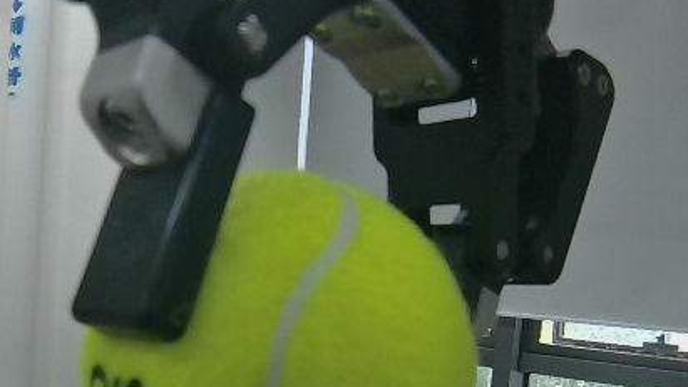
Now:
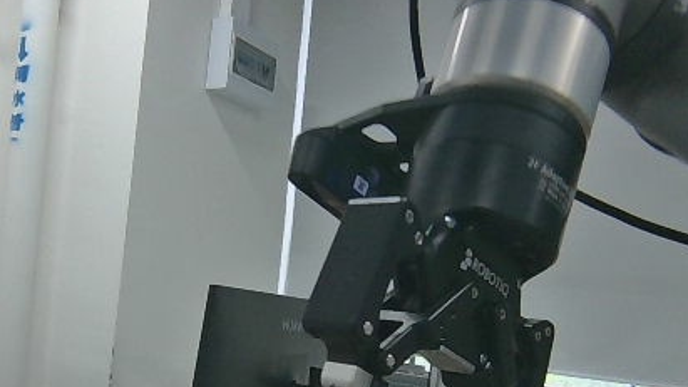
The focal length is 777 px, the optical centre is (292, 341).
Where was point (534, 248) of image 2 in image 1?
moved
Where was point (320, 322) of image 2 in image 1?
moved
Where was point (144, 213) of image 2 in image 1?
hidden
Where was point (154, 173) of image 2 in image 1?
hidden
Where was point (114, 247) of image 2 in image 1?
hidden
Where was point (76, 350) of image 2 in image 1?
hidden
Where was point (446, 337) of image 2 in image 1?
moved
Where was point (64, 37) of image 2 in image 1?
out of view
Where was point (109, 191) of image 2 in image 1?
hidden
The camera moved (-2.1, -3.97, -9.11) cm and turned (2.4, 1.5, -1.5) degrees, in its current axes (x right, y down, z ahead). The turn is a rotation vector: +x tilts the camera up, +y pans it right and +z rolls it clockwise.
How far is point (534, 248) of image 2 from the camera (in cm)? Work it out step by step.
Same point in image 1: it moved, so can't triangulate
Depth by eye ≈ 35.7 cm
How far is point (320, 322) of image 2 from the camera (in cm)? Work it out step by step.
Same point in image 1: it moved, so can't triangulate
Depth by eye ≈ 33.9 cm
